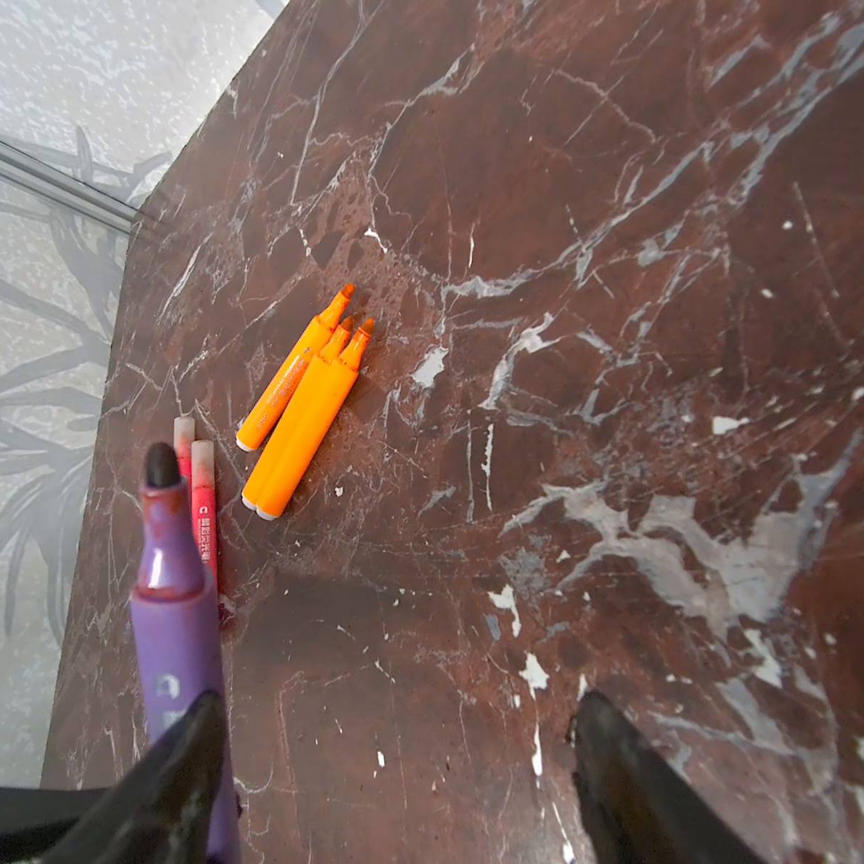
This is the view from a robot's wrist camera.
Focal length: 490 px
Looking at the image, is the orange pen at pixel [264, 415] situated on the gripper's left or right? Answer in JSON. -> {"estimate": "left"}
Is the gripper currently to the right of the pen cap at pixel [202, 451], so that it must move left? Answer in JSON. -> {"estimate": true}
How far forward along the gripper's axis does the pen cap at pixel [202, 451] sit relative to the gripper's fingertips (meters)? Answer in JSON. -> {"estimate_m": 0.255}
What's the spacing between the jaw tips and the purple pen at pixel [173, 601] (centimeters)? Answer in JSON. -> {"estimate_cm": 4.5}
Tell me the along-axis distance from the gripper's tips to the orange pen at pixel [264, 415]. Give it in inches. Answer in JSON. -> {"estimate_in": 8.4}
